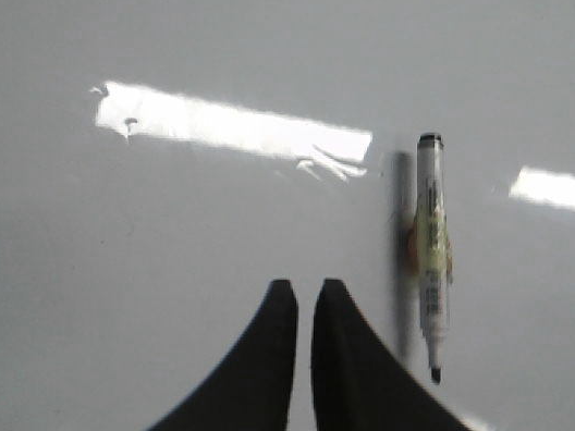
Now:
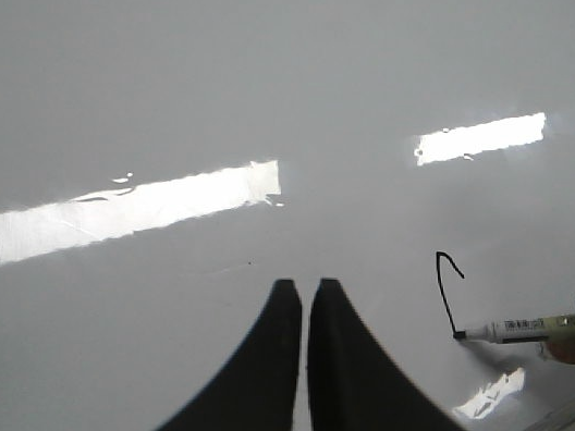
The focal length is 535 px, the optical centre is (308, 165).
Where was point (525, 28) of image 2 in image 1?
out of view
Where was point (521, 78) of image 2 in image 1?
out of view
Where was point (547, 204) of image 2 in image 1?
out of view
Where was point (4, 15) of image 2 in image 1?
out of view
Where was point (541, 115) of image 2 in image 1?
out of view
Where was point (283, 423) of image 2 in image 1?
on the gripper
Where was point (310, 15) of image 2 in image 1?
out of view
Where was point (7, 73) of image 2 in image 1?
out of view
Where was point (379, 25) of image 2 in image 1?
out of view
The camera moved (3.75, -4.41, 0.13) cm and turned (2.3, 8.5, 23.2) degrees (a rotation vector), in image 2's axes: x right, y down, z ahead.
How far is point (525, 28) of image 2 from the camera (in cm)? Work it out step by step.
In image 1: out of view, so can't triangulate
Depth by eye ≈ 60.9 cm
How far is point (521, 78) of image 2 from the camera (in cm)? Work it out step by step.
In image 1: out of view, so can't triangulate
Depth by eye ≈ 55.4 cm
